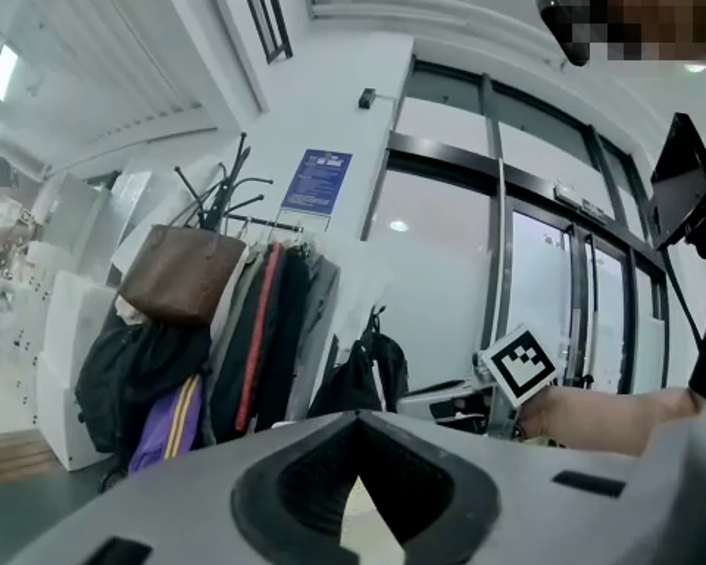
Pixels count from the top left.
[request] Is the point at x=534, y=169 nearer to the point the photo was taken from than the point at x=291, y=434?
[reply] no
[request] From the camera, how far is the point at x=475, y=325? Roughly is fine. Answer in a sentence.
[reply] As far as I can tell, the point at x=475, y=325 is 1.3m from the camera.
[request] I'm checking: the point at x=308, y=443 further than 0.03m from the camera?
[reply] yes
